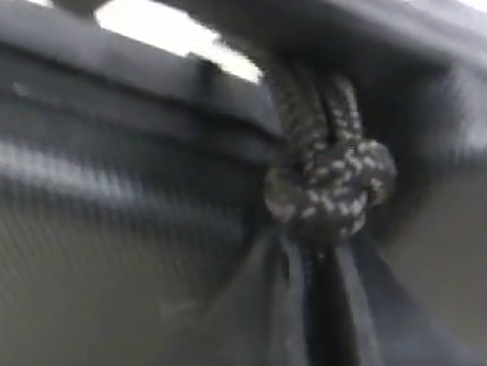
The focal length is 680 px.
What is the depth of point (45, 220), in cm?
11.7
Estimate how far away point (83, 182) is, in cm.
11.8
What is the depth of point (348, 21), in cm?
11.5
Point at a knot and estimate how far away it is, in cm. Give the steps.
Location: (321, 204)
Endpoints: (318, 152), (350, 235)
Size in pixels = √((350 − 318)² + (235 − 152)²) = 89 px
Real size ≈ 1.4 cm
Depth = focal length × real size / size in pixels = 680 × 1.4 / 89 = 10.7 cm
